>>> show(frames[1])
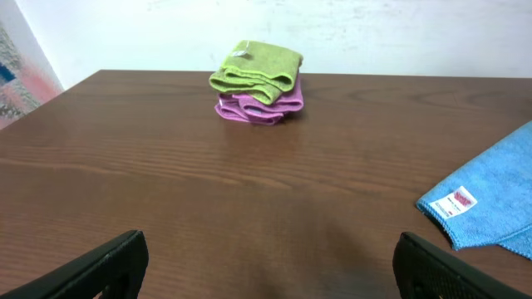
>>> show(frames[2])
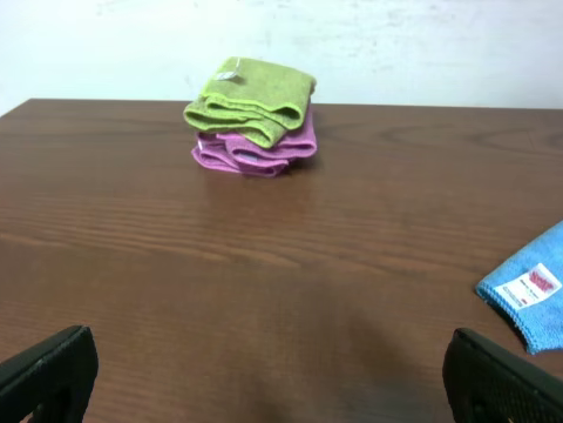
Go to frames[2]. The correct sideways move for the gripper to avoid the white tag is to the left.
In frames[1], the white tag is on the right.
